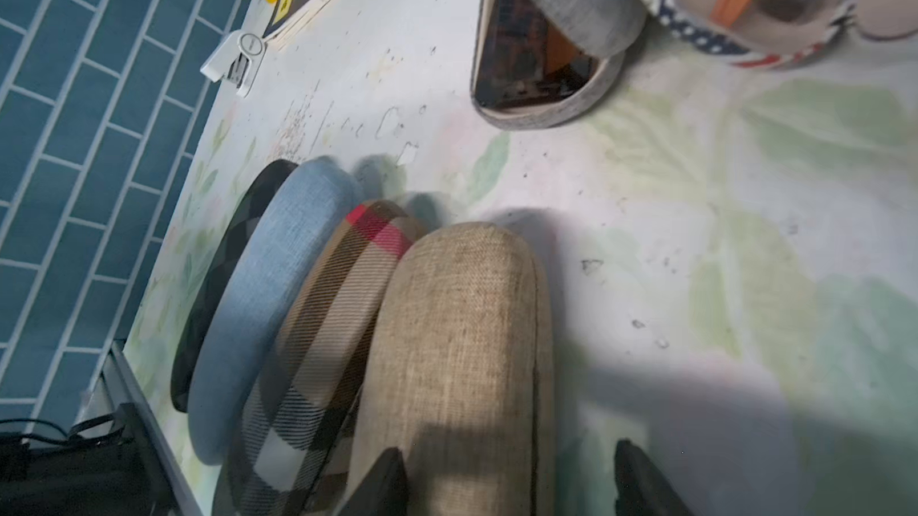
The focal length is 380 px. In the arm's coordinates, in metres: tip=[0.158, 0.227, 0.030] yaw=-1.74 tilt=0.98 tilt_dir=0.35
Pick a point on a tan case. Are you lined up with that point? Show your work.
Tan case: at (462, 340)
Going straight down, the gripper lands at: (512, 462)
Gap right in the image: about -0.011 m
Gap up in the image: about 0.028 m
Image right, in the arm's axes = (cos(yaw), sin(yaw)) = (cos(-1.74), sin(-1.74)) = (-0.168, -0.986)
Image up, in the arm's axes = (-sin(yaw), cos(yaw)) = (0.986, -0.168)
Move = gap right * image right + gap up * image up = -0.011 * (-0.168, -0.986) + 0.028 * (0.986, -0.168) = (0.029, 0.006) m
Goal = tip + move = (0.158, 0.227) + (0.029, 0.006) = (0.187, 0.233) m
Distance to move = sqrt(0.029^2 + 0.006^2) = 0.030 m
Lined up (within 0.02 m)? 0.030 >= 0.02, so no
